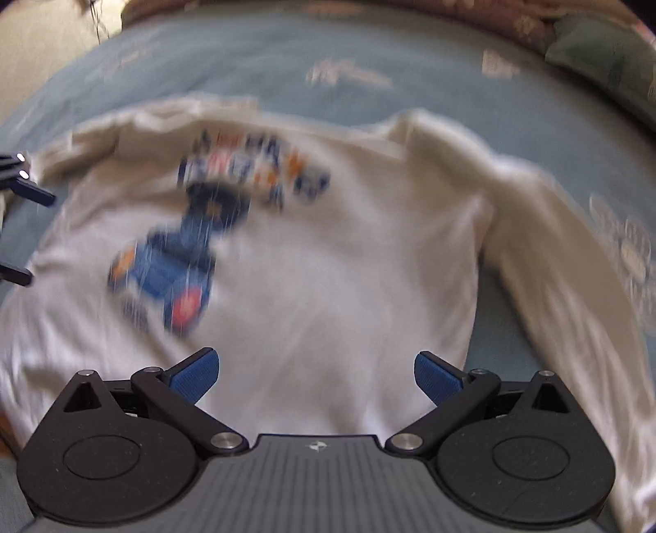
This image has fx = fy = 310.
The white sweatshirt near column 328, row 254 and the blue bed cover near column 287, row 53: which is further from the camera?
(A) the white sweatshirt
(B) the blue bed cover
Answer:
B
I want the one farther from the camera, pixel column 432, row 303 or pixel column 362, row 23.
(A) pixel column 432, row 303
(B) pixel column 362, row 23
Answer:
B
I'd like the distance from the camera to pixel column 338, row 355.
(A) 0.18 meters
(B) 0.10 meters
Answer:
A
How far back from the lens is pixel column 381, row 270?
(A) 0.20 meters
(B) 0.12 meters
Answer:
A
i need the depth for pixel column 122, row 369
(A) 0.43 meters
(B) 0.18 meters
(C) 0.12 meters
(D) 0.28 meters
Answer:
B
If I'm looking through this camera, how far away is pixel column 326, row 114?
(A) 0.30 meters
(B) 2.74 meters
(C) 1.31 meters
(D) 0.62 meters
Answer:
A
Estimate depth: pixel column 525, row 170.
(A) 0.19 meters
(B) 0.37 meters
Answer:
A
